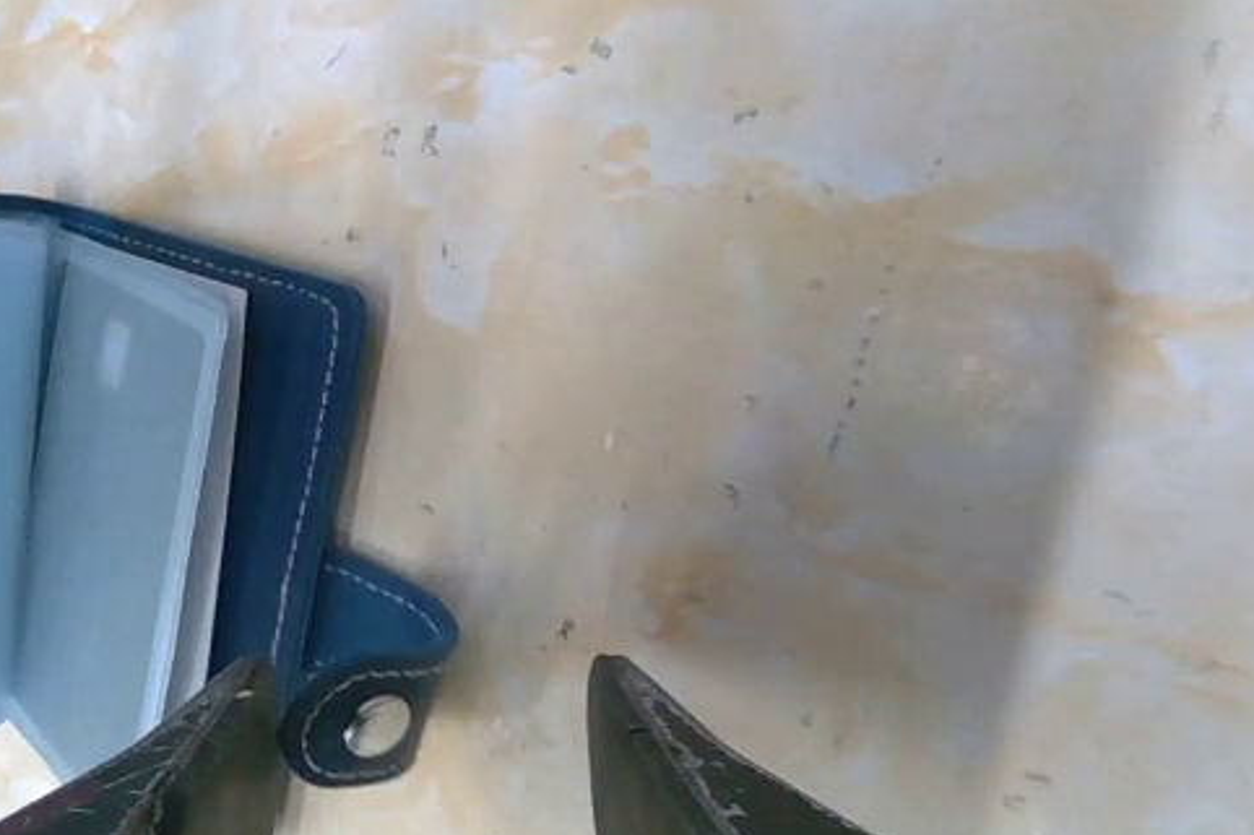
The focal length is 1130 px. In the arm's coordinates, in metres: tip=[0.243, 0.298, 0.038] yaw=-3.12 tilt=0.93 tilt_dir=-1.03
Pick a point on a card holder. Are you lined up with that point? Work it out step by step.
Card holder: pixel (321, 612)
Going straight down, the gripper lands at: (518, 648)
Offset right in the picture ≈ -0.034 m
Offset up in the picture ≈ 0.003 m
Picture right, in the arm's axes = (cos(yaw), sin(yaw)) = (cos(-3.12), sin(-3.12)) = (-1.000, -0.022)
Picture up, in the arm's axes = (-sin(yaw), cos(yaw)) = (0.022, -1.000)
Move = offset right · picture right + offset up · picture up = -0.034 · (-1.000, -0.022) + 0.003 · (0.022, -1.000) = (0.034, -0.002) m
New position = tip + move = (0.243, 0.298) + (0.034, -0.002) = (0.277, 0.296) m
Length of the move = √(0.034² + (-0.002)²) = 0.034 m
Lined up (within 0.02 m)? 0.034 ≥ 0.02, so no
